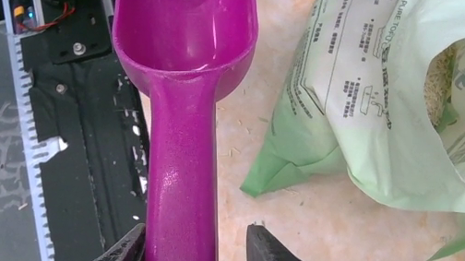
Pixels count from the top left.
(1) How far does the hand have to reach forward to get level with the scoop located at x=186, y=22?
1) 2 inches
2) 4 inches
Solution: 2
